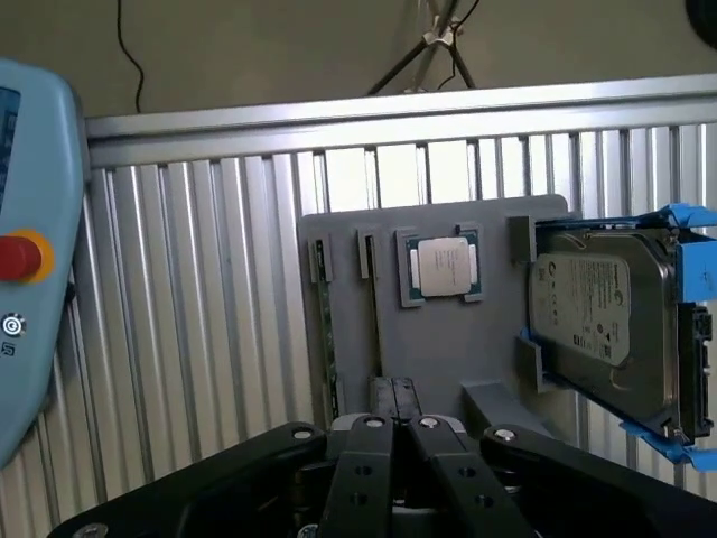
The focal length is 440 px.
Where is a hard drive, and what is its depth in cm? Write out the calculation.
Location: (616, 333)
Opposite edges: (620, 226), (620, 416)
Apparent size = 416 − 226 = 190 px
True size ≈ 10.3 cm
Depth = focal length × true size / apparent size = 440 × 10.3 / 190 = 23.9 cm
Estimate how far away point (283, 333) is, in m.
0.352
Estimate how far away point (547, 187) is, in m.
0.347
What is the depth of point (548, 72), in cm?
118.5
